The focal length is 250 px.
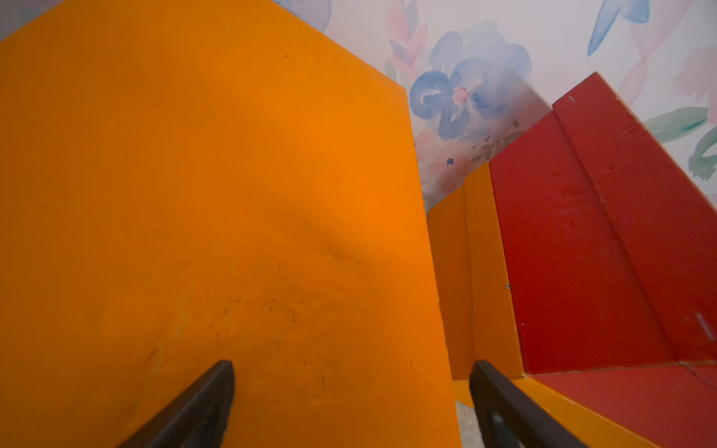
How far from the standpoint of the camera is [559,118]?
258 mm

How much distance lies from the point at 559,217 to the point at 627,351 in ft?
0.345

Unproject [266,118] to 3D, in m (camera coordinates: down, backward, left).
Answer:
(-0.069, -0.169, 0.059)

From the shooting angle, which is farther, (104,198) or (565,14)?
(565,14)

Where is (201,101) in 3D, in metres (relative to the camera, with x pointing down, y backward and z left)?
(-0.071, -0.149, 0.091)

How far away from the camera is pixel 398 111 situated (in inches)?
10.59

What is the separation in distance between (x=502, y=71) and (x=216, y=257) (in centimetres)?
38.2

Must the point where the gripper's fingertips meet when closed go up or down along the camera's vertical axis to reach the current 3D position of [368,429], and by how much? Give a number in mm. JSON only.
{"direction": "down", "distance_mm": 34}

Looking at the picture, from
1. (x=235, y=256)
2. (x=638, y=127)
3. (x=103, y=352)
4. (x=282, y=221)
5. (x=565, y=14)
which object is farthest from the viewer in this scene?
(x=565, y=14)

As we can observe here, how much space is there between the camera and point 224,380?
0.088m

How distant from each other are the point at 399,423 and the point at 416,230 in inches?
4.61

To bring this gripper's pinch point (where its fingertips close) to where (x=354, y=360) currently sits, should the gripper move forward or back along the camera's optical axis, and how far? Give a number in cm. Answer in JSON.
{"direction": "forward", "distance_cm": 2.9}

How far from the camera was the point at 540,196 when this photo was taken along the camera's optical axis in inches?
9.34

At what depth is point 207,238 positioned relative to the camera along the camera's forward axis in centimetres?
11.6

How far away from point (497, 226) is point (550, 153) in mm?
83

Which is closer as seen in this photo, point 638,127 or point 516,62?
point 638,127

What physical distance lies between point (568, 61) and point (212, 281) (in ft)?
1.391

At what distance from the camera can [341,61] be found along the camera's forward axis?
257 millimetres

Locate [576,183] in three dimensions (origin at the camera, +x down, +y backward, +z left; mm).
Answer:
(-36, -214, -190)

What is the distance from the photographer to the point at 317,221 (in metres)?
0.152

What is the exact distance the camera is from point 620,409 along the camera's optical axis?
0.188 meters

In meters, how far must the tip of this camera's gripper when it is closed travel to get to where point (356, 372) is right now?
0.031

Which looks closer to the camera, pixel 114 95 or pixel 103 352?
pixel 103 352

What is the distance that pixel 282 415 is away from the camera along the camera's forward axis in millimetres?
100

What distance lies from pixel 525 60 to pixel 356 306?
0.356 m

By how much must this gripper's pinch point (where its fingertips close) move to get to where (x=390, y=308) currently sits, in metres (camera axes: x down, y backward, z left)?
(-0.006, -0.054, -0.021)

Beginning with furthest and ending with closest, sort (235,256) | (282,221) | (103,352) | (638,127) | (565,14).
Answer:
(565,14) > (638,127) > (282,221) > (235,256) > (103,352)
